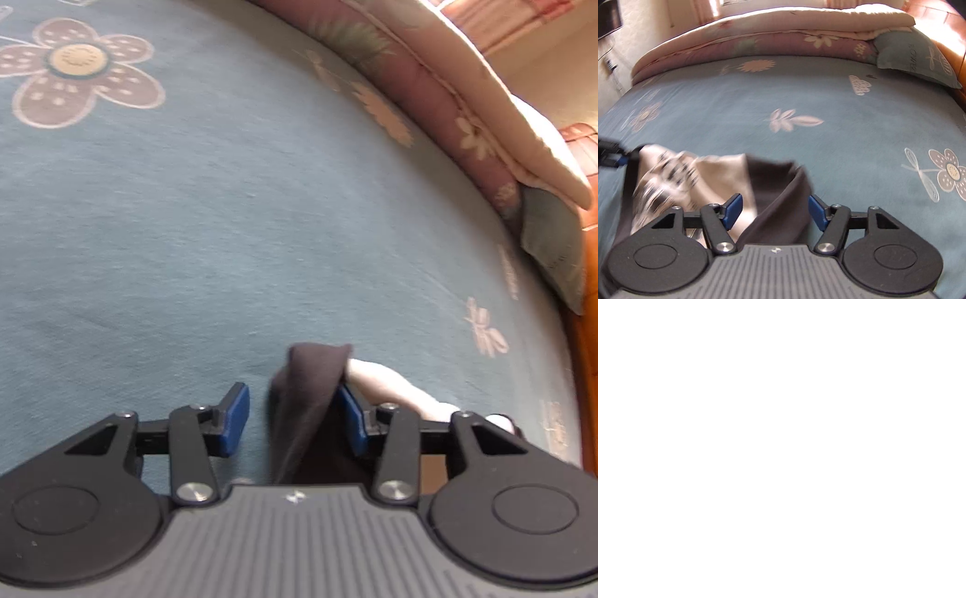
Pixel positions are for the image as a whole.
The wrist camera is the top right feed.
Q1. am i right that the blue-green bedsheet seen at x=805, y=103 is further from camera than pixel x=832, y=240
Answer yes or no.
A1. Yes.

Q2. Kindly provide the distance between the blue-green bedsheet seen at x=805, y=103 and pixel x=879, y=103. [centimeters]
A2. 20.6 cm.

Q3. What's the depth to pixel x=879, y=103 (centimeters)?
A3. 38.1 cm.

